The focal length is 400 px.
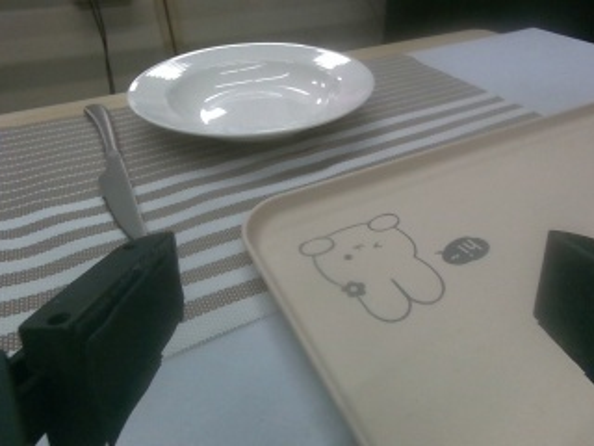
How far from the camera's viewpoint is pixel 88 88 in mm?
1250

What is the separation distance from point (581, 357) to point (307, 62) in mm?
384

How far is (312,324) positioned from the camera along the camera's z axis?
0.191 m

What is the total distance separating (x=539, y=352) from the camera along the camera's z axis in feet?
0.579

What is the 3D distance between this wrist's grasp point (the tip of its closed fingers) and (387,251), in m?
0.121

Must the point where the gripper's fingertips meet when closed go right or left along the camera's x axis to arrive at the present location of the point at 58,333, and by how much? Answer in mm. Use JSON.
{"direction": "left", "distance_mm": 50}

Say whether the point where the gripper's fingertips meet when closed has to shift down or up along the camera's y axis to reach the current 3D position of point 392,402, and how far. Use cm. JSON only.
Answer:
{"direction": "down", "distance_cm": 6.6}

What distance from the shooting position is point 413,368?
17.3 cm

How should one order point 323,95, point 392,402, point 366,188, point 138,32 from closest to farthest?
point 392,402 → point 366,188 → point 323,95 → point 138,32

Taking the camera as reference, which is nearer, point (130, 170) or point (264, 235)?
point (264, 235)

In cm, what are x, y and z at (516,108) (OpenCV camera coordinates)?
(21.2, -11.0, 37.6)

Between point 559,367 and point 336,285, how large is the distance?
4.24 inches

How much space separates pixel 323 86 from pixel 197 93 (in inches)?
4.68

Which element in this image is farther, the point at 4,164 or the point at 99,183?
the point at 4,164

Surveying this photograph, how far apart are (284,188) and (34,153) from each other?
8.20 inches

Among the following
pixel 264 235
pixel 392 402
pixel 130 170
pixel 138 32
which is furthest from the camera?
pixel 138 32

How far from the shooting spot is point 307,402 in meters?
0.166

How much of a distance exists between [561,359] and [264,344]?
0.441 feet

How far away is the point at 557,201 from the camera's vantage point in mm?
260

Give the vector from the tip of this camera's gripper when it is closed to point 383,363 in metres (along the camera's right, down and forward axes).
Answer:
(0.022, 0.054, 0.062)

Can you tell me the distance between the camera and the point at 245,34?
1405 millimetres

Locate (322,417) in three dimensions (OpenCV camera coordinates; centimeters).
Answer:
(1.0, 7.8, 16.1)

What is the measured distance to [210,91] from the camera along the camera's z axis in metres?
0.393

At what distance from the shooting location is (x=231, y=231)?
24.8 cm

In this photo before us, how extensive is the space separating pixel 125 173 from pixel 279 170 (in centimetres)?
11.2

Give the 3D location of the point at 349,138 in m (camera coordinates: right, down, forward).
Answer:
(0.044, -0.070, 0.333)

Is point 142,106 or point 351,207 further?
point 142,106
